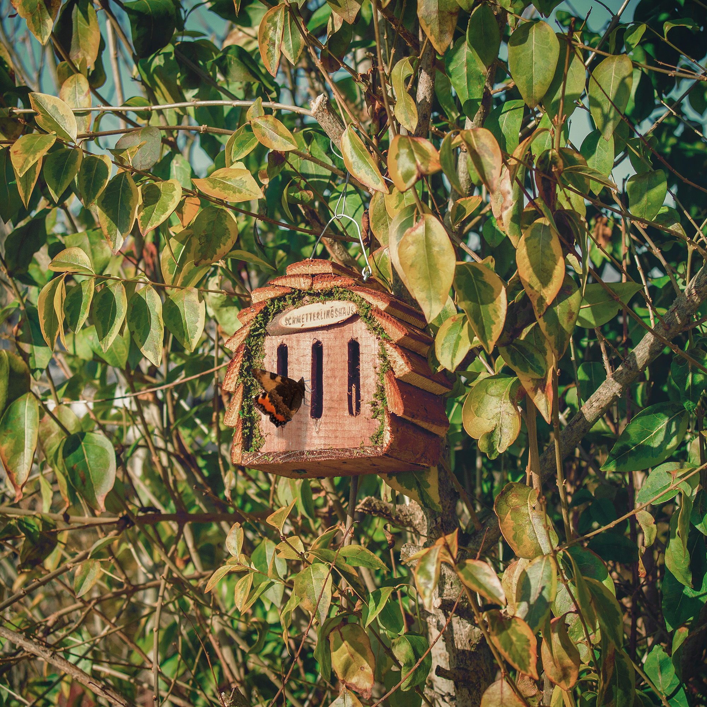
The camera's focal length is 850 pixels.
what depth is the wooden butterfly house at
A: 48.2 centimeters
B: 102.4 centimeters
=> A
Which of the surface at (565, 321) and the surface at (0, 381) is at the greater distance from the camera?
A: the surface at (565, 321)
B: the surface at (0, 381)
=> B
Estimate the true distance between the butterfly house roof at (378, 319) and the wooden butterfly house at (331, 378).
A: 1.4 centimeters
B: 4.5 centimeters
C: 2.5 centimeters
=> B
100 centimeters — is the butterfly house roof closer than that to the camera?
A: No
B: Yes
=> B
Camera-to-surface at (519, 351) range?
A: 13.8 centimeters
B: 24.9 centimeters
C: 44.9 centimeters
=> C
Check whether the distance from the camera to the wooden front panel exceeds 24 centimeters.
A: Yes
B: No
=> A
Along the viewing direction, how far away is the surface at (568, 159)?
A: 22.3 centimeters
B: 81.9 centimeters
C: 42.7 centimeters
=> C
